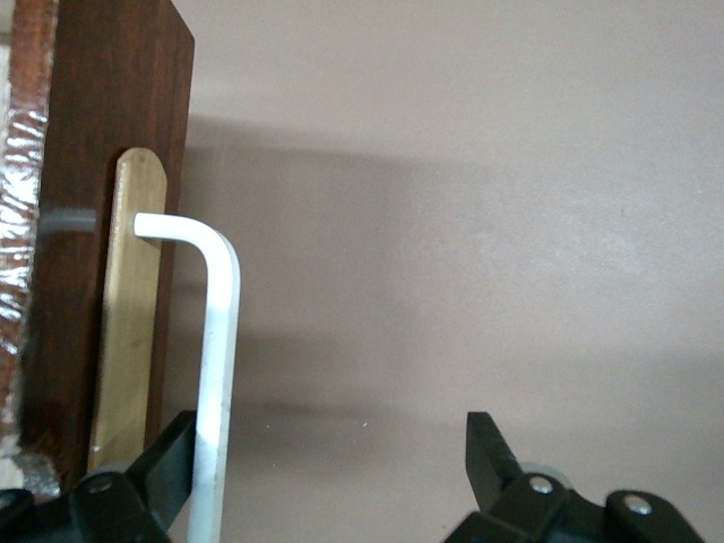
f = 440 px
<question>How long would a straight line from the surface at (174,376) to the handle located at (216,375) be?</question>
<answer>7.0 inches</answer>
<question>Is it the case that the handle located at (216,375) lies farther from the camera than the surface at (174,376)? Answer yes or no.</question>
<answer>No</answer>
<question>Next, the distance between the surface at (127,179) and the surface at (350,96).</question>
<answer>7.5 inches</answer>
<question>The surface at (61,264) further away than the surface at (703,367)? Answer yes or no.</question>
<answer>No</answer>
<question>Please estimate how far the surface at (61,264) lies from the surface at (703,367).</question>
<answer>13.6 inches</answer>
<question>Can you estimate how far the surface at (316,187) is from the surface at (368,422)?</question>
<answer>6.2 inches</answer>
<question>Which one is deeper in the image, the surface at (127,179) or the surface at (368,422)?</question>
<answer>The surface at (368,422)</answer>
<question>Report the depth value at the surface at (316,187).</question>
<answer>11.5 inches</answer>
